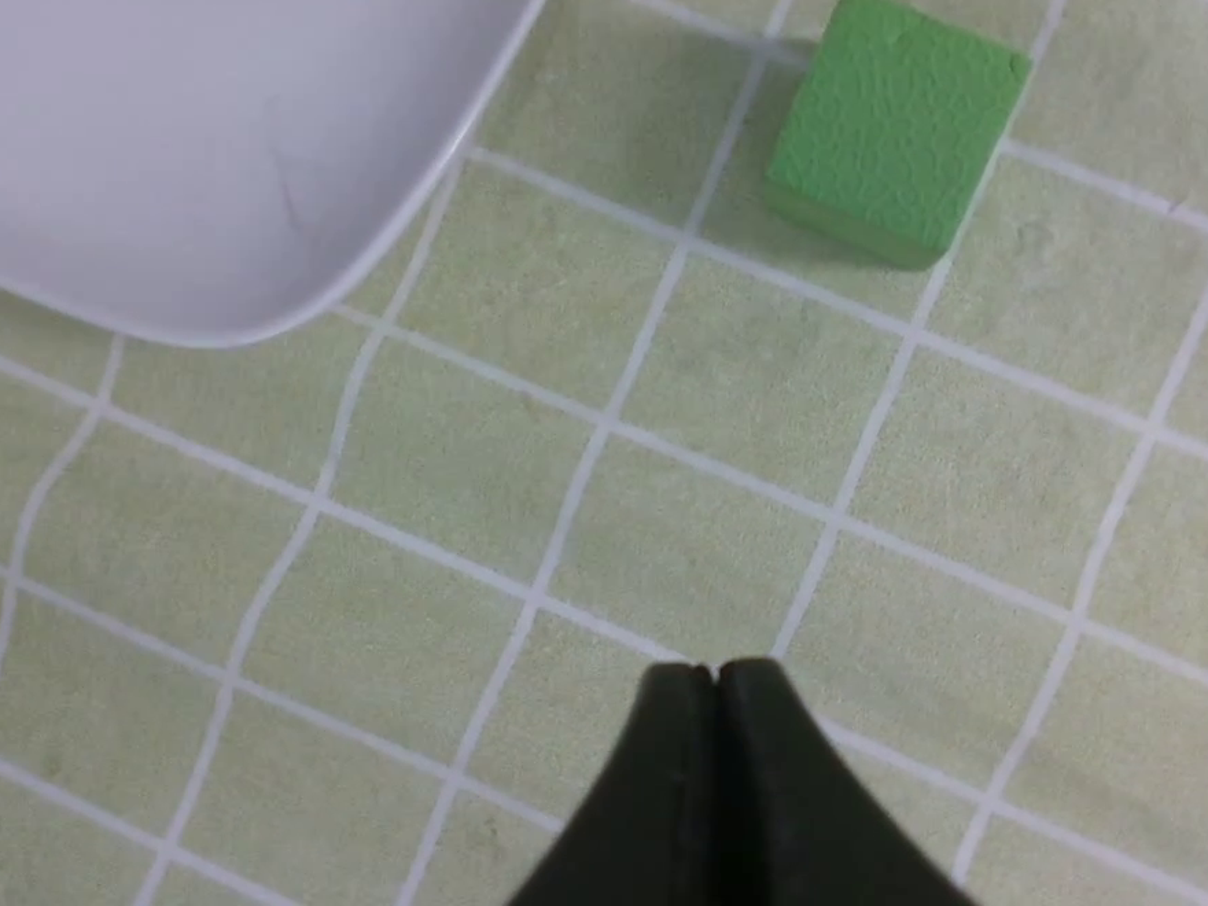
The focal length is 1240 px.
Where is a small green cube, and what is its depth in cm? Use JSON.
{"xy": [910, 91], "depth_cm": 21.0}
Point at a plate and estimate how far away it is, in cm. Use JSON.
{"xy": [142, 107], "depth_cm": 25.2}
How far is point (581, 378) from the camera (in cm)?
25.0
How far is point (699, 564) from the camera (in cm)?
24.8
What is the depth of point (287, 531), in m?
0.255
